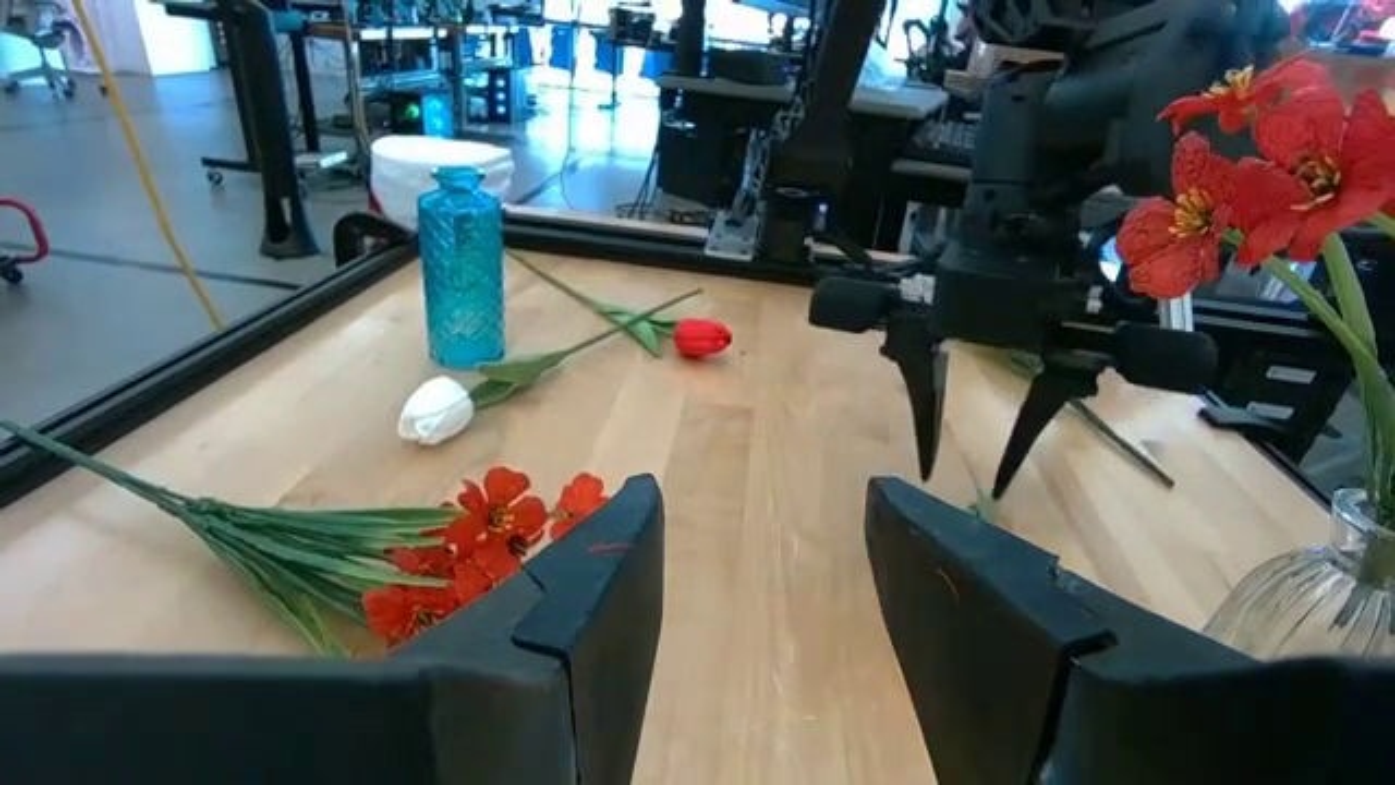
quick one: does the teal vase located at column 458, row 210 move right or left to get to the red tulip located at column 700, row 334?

right

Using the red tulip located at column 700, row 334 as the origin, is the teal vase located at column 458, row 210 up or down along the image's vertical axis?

up

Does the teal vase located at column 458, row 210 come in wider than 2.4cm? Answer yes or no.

yes

